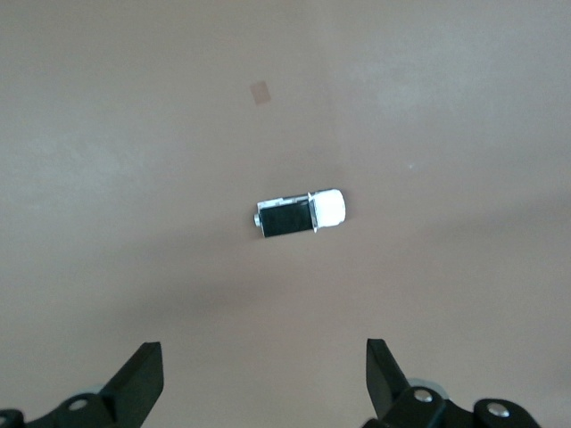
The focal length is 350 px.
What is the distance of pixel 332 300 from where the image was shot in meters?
0.553

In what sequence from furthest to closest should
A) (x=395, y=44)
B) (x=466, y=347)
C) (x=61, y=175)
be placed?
(x=466, y=347) → (x=61, y=175) → (x=395, y=44)

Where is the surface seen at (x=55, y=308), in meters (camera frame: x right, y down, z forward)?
(-0.382, 0.148, 0.562)

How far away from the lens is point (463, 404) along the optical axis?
0.584 m

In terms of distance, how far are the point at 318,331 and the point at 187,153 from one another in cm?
34.7

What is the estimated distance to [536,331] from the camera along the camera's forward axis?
0.553 m

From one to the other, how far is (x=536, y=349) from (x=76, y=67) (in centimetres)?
83.2

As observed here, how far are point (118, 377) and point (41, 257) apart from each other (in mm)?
541

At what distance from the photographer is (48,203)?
0.529 m

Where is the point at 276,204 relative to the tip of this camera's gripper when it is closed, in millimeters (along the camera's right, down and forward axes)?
(-7, -81, 326)

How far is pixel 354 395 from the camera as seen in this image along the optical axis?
586 mm

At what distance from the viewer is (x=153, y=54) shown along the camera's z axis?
0.483m

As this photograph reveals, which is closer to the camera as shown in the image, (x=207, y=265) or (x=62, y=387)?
(x=207, y=265)

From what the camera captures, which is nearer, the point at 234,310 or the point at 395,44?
the point at 395,44

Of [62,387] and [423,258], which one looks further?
[62,387]

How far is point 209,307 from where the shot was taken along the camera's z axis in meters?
0.558

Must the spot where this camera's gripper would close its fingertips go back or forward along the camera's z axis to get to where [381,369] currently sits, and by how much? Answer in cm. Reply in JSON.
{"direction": "back", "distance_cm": 4.2}

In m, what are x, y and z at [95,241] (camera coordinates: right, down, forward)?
(-0.302, 0.037, 0.540)

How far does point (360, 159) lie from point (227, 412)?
48.3 cm

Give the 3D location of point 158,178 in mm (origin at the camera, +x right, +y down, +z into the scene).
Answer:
(-195, -59, 519)

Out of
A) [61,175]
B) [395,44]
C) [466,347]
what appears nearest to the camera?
[395,44]

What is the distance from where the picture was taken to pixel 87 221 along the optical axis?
534 mm

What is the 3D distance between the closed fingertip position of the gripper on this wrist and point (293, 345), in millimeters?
432

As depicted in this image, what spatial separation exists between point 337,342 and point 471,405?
0.258 meters

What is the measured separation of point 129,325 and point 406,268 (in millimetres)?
458

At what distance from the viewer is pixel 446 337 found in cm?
56.0

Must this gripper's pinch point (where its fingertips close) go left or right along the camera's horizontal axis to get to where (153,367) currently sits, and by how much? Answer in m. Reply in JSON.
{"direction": "left", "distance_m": 0.045}
